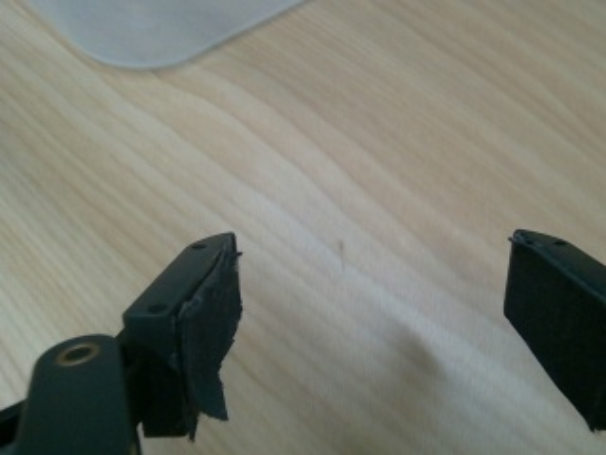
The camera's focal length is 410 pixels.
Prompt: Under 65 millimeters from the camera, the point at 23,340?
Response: no

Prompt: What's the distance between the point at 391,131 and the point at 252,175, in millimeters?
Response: That's roughly 58 millimeters.

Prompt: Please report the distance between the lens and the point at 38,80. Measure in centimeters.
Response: Looks like 15.9 centimeters.

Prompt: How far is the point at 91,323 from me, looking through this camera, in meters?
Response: 0.124 meters.

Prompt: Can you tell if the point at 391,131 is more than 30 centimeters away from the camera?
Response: no

